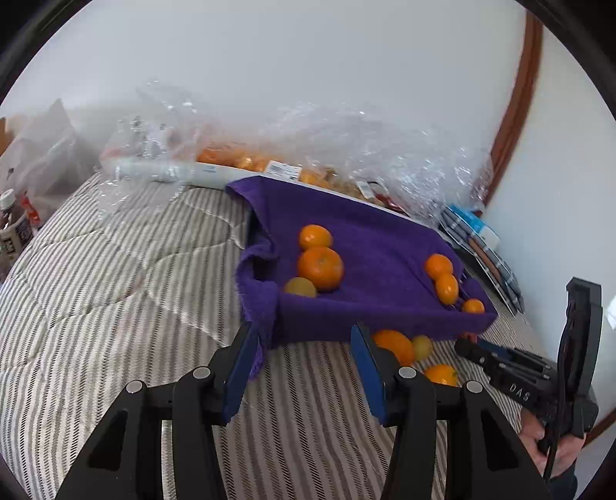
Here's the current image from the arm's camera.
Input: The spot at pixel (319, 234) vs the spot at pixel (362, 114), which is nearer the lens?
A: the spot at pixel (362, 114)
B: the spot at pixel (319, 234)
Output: B
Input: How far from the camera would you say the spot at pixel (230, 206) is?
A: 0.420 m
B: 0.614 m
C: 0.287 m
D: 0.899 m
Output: C
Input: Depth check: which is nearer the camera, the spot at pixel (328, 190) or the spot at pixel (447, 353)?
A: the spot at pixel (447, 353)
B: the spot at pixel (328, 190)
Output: A
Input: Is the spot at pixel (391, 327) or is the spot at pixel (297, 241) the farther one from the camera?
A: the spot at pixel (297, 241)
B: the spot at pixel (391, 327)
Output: A
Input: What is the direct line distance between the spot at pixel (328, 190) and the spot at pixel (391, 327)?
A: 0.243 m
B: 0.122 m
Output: A
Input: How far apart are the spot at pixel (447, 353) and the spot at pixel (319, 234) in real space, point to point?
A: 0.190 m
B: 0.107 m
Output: A
